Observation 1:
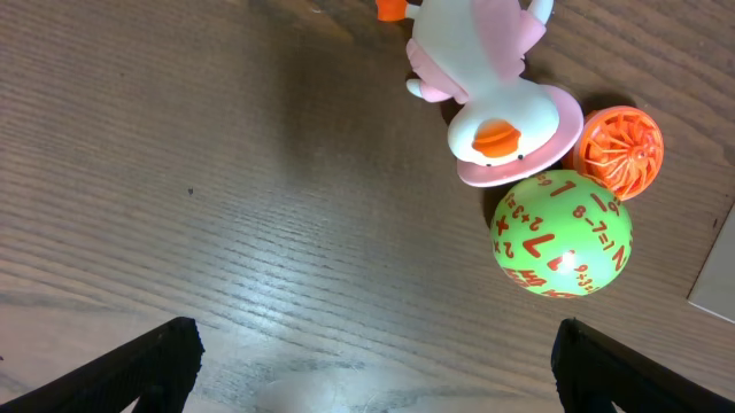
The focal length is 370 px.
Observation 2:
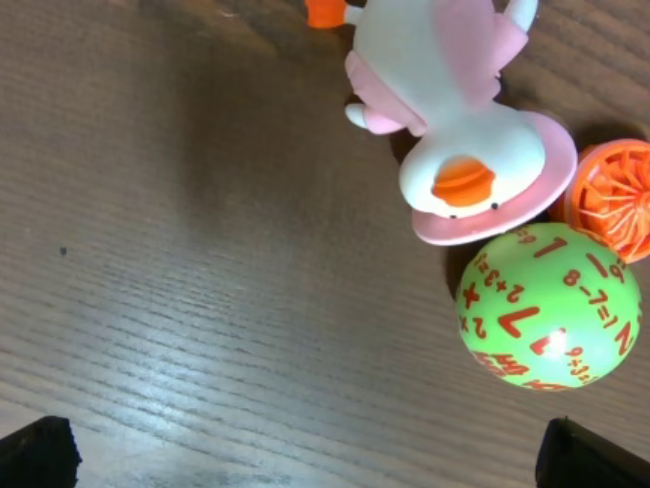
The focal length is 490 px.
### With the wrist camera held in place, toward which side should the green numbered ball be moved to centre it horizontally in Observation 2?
left

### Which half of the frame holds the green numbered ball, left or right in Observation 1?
right

